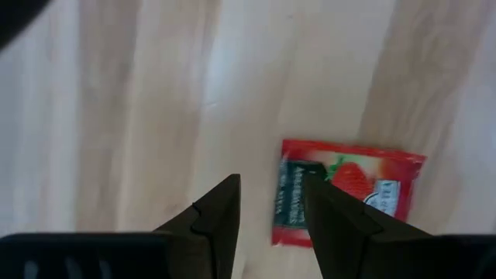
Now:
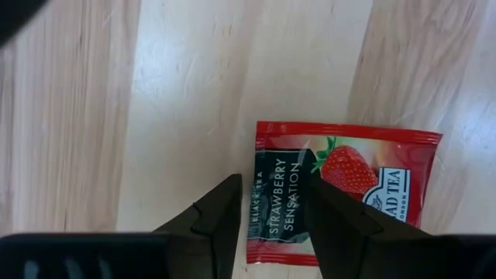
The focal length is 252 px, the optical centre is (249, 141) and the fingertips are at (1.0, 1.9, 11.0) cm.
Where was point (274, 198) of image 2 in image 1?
[294, 196]
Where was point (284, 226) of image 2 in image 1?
[301, 218]
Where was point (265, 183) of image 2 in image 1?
[286, 186]
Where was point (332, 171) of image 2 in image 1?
[340, 181]
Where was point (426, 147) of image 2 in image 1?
[414, 166]
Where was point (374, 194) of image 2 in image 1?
[372, 199]
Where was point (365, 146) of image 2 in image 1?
[367, 162]
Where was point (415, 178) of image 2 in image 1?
[404, 188]
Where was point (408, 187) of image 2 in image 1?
[398, 194]
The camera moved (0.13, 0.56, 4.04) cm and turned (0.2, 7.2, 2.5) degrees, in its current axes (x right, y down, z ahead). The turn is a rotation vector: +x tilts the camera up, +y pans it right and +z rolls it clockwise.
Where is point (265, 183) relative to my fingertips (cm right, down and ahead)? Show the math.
Same point in image 1: (286, 186)
Lens distortion: small
Without the rotation = (286, 186) rotated by (-0.2, -7.2, -2.5) degrees = (256, 185)
Disparity in x = 256 − 265 = -9 px, too small to triangulate
Estimated depth ≈ 10.3 cm
Right of the camera = (x − centre x) × depth ÷ focal length = (265 − 249) × 10.3 ÷ 252 = 0.7 cm
Down from the camera = (y − centre y) × depth ÷ focal length = (183 − 141) × 10.3 ÷ 252 = 1.7 cm
From the fingertips = (right, down, depth) − fingertips = (0.7, 1.7, 10.3) − (1.0, 1.9, 11.0) = (-0.3, -0.2, -0.7) cm
Would the fingertips close on that exact spot? yes
